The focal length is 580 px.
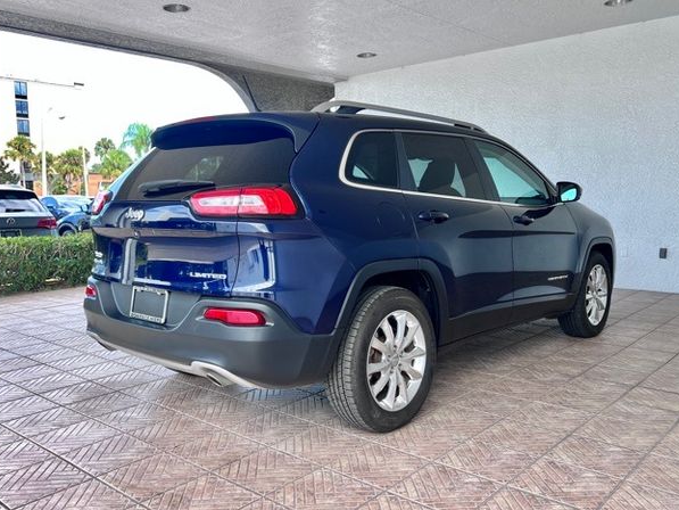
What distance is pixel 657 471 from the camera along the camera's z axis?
267 cm

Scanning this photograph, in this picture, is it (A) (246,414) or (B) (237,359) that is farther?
(A) (246,414)

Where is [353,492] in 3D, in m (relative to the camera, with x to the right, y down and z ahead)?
(0.06, 1.03, 2.52)

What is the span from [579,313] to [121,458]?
3.77 metres

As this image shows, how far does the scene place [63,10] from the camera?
7.02m

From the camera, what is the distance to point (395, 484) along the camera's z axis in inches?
101

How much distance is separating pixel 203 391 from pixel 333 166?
188 centimetres

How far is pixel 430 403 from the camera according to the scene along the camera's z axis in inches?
140

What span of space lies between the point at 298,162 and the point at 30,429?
2137 millimetres

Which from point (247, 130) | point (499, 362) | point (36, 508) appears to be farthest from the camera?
point (499, 362)

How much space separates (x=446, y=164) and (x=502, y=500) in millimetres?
2044

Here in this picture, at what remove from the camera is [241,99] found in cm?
1118

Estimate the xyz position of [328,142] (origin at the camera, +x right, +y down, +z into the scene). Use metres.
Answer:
(-0.06, -0.57, 2.94)

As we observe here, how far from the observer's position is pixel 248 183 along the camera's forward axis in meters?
2.70

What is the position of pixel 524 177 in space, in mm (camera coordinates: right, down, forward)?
(1427, -600, 4431)

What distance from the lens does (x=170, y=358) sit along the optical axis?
2806mm

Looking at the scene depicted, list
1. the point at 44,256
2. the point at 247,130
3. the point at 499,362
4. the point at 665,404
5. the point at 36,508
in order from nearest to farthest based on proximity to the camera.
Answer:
the point at 36,508 → the point at 247,130 → the point at 665,404 → the point at 499,362 → the point at 44,256

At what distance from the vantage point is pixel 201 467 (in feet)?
9.08

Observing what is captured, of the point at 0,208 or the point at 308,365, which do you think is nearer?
the point at 308,365

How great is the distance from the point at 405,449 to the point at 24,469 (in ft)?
6.05

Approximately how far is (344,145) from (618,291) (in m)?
6.16

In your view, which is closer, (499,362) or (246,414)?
(246,414)

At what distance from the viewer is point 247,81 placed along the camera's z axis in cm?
1055
